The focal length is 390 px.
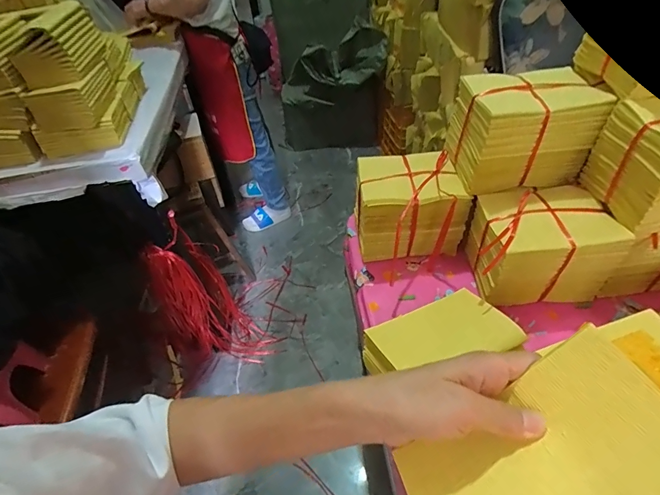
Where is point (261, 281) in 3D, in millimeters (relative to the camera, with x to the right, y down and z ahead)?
(-283, 138, 1577)

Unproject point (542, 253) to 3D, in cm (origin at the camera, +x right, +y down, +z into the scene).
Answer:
(26.7, 0.8, 48.5)

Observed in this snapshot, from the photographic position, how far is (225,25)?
127.2cm

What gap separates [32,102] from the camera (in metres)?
0.78

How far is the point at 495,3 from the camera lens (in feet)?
3.42

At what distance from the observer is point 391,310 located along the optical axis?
1.930 feet

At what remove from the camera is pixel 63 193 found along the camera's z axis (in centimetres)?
85.1

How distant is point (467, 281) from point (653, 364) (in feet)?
0.91

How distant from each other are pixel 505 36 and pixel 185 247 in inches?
42.42

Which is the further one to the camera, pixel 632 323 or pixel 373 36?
pixel 373 36

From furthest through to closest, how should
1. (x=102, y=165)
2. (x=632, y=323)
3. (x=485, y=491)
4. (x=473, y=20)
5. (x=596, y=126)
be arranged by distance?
(x=473, y=20), (x=102, y=165), (x=596, y=126), (x=632, y=323), (x=485, y=491)

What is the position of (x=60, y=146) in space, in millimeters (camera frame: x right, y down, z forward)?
(-621, -232, 887)

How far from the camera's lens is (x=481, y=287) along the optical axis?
578 mm

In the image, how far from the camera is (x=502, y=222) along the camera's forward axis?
527 millimetres

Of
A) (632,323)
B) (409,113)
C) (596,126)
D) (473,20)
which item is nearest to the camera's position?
(632,323)

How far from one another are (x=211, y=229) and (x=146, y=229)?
362mm

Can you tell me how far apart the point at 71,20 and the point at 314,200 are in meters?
1.33

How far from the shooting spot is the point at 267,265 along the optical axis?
5.386 feet

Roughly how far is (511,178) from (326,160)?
1.53 m

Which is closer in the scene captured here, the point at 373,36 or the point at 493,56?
the point at 493,56

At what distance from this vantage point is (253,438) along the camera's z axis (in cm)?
29.7

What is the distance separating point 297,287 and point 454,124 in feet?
3.50
